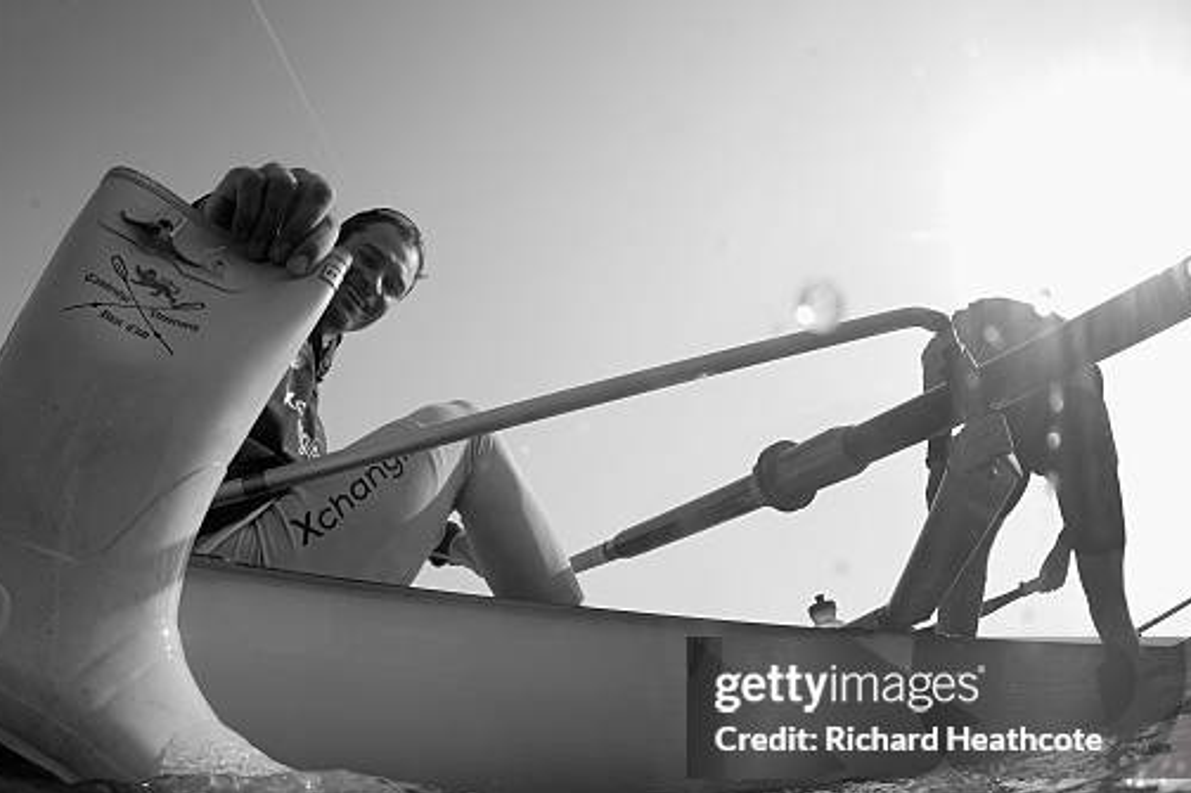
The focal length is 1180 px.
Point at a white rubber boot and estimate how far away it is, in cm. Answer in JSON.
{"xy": [102, 495], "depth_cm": 74.3}
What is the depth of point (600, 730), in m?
1.086
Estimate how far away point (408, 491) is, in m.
1.100
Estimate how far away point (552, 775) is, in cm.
105.6
